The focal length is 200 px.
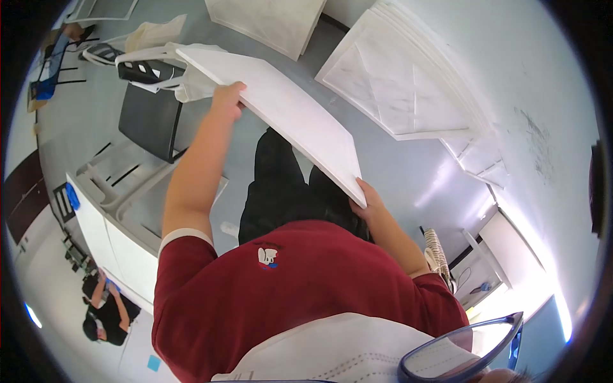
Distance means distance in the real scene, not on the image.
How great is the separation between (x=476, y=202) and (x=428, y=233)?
69.9cm

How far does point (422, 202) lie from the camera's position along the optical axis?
1.316m

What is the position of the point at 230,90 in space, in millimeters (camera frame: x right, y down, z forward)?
(-141, -191, 323)

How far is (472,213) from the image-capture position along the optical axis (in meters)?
1.293

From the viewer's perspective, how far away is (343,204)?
48.3 centimetres

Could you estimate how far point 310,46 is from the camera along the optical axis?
79.6 cm

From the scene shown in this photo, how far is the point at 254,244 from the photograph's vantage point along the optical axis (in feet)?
0.748

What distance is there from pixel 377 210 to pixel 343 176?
113 mm

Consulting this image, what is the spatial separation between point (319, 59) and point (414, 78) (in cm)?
55.1

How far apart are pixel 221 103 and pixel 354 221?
1.287ft

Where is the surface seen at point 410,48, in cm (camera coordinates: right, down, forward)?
(30.3, -40.5, 38.6)

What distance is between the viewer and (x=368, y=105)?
88.0 centimetres

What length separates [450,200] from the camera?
4.224 ft

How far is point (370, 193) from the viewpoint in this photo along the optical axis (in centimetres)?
45.7

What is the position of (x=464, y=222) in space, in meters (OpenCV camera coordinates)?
(1.457, 0.297, 1.326)

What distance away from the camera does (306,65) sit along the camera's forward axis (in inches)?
34.69
